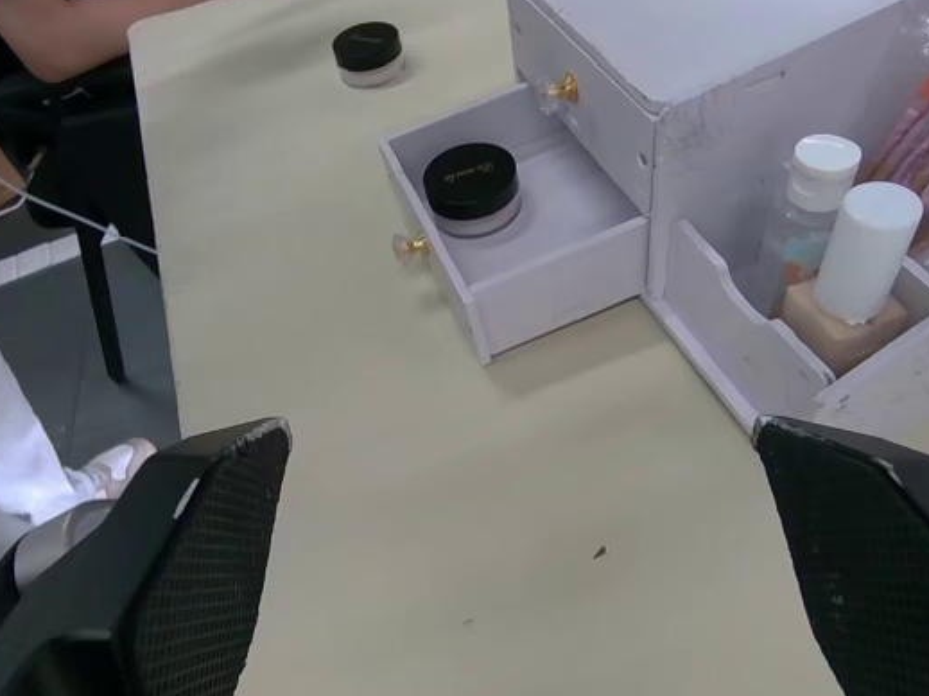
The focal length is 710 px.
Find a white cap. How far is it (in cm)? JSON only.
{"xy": [879, 217], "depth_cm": 22.0}
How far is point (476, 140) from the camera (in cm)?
40.5
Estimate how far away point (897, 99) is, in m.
0.292
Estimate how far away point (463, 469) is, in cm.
31.8
